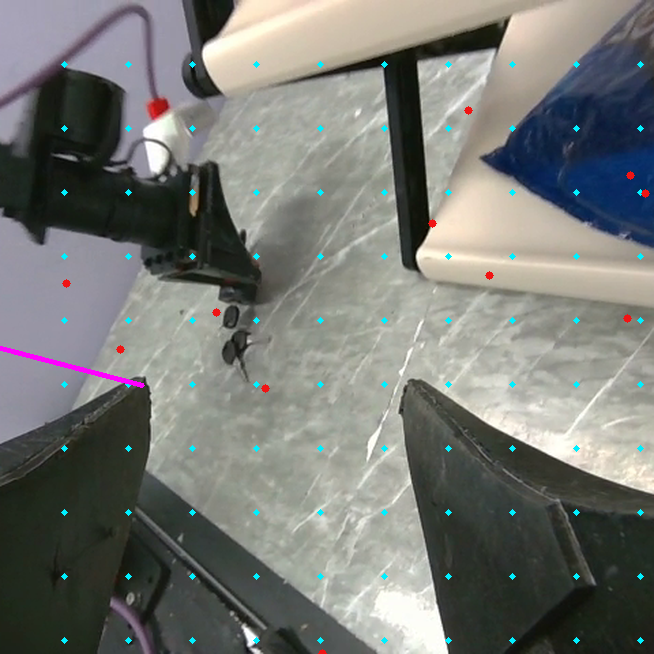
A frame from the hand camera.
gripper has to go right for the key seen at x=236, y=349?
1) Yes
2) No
2
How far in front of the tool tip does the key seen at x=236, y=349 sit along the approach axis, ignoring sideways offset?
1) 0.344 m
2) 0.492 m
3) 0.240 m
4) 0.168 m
3
